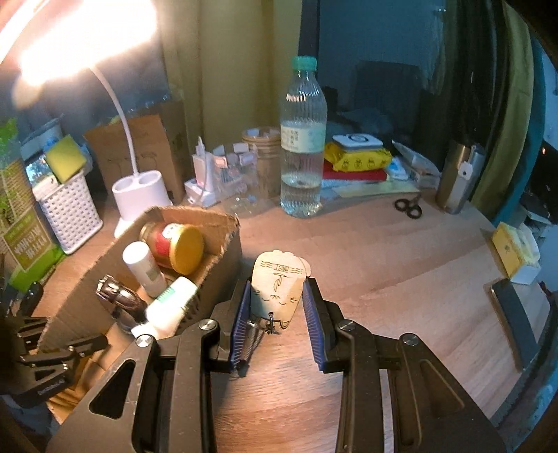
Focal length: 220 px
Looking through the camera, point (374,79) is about 45 cm away.
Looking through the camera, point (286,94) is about 24 cm away.
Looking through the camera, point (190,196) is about 36 cm away.
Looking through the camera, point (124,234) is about 20 cm away.
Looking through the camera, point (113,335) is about 17 cm away.
